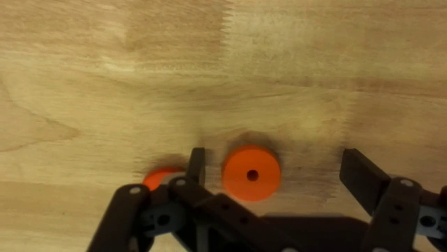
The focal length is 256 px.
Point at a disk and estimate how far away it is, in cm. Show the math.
Location: (251, 189)
Edges: (222, 172), (280, 172)
Size in pixels = 280 - 222 = 58 px
True size ≈ 3.6 cm
Depth = focal length · true size / size in pixels = 256 · 3.6 / 58 = 15.9 cm
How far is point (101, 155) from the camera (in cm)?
16.1
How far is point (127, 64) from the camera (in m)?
0.148
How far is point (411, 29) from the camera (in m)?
0.146
